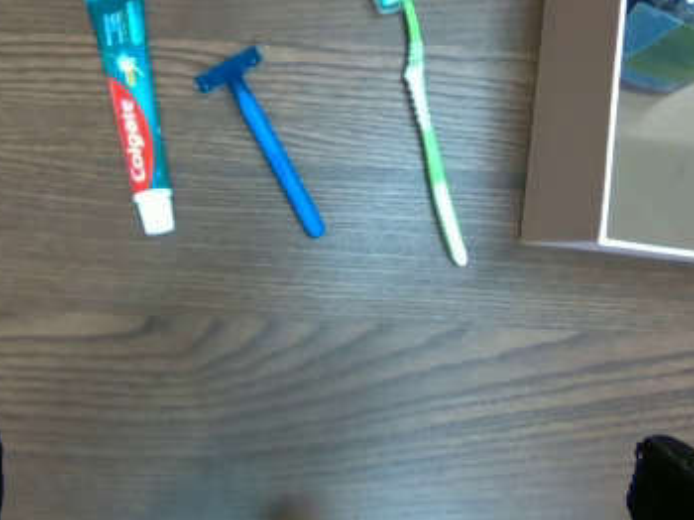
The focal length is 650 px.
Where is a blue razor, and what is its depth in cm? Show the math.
Position in the image: (229, 72)
Endpoints: (225, 62), (312, 236)
Size in the image = sqrt((312 - 225)**2 + (236 - 62)**2) = 195 px
Physical size ~ 11.0 cm
Distance from the camera = focal length * physical size / size in the image = 650 * 11.0 / 195 = 36.7 cm
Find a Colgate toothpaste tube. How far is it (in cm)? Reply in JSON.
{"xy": [114, 2], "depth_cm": 36.7}
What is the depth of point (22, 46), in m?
0.373
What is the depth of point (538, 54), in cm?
38.1
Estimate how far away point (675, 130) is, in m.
0.381
